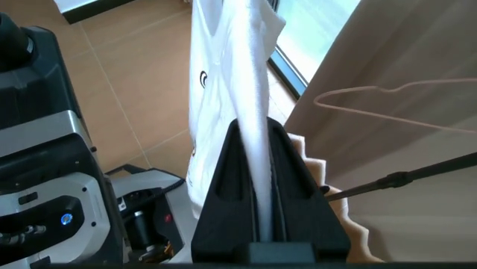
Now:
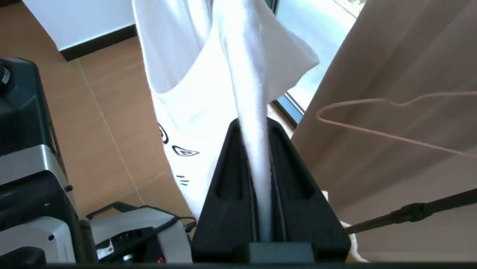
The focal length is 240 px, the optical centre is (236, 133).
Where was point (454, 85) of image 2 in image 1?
[450, 64]
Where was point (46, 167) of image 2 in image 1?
[74, 130]
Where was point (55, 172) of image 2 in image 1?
[82, 134]
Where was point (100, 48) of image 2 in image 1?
[102, 11]
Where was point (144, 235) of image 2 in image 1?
[153, 194]
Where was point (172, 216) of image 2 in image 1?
[178, 178]
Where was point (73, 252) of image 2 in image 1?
[103, 202]
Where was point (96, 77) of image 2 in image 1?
[100, 42]
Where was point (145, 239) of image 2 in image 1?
[154, 198]
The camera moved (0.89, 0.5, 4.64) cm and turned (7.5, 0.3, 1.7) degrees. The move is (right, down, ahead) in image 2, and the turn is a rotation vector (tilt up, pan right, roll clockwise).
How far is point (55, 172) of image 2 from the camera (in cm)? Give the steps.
Match in image 1: (82, 134)
Lens distortion: small
Corrected for the turn = (82, 134) rotated by (-7.5, -0.3, -1.7) degrees = (79, 170)
Shift in x = 79 - 55 = 24 px
Pixels from centre = 79 - 236 = -157 px
Depth = (focal length * move right - pixels from centre * move ahead) / shift = (240 * 0.89 - (-157) * 4.64) / 24 = (213.6 - (-728.48)) / 24 = 942.08 / 24 = 39.3 cm
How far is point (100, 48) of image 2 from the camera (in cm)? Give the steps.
Match in image 1: (102, 11)
Lens distortion: small
Corrected for the turn = (102, 11) rotated by (-7.5, -0.3, -1.7) degrees = (105, 52)
Shift in x = 105 - 100 = 5 px, too small to triangulate
Estimated depth: about 168.7 cm
